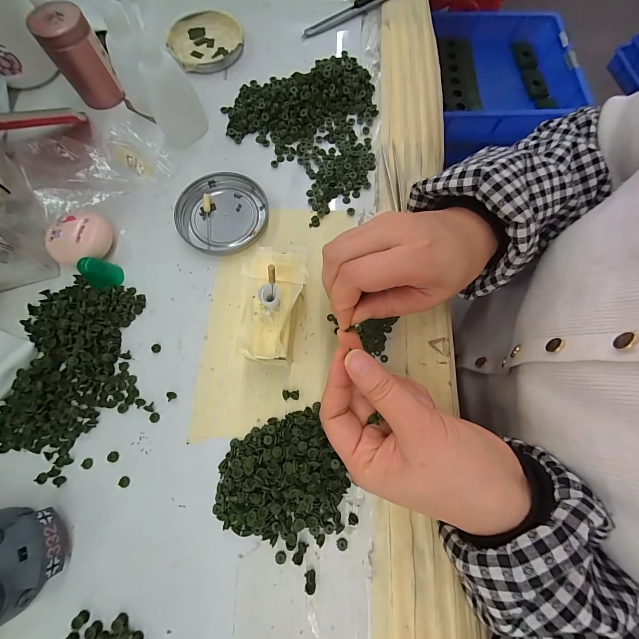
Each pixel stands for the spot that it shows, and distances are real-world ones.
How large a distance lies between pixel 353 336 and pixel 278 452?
95 millimetres

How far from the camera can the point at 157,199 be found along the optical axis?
27.6 centimetres

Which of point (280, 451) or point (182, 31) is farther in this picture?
point (182, 31)

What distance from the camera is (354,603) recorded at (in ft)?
0.639

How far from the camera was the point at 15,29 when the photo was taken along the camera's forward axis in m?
0.272

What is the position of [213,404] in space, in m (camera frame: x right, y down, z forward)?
(-0.080, 0.064, 0.230)

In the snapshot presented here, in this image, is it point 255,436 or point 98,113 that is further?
point 98,113

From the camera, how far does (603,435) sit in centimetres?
16.0

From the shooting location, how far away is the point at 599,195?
0.853ft

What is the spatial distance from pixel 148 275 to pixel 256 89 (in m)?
0.221

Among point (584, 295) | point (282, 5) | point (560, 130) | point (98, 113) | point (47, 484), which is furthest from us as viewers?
point (282, 5)

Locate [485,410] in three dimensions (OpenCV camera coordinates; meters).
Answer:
(0.157, 0.087, 0.287)

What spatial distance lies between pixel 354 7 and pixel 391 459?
0.462 metres

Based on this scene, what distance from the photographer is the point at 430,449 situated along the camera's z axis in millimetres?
155

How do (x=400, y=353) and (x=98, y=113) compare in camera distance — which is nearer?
(x=400, y=353)

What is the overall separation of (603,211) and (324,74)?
267 mm

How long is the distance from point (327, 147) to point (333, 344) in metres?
0.193

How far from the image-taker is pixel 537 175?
0.718 feet

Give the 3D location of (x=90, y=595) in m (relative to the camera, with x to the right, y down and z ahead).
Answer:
(-0.149, 0.179, 0.196)

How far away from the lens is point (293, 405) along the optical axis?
22.7 cm

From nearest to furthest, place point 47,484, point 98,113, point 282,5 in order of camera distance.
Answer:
1. point 47,484
2. point 98,113
3. point 282,5

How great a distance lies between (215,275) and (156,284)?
1.93 inches

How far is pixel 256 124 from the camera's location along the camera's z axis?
0.295 meters
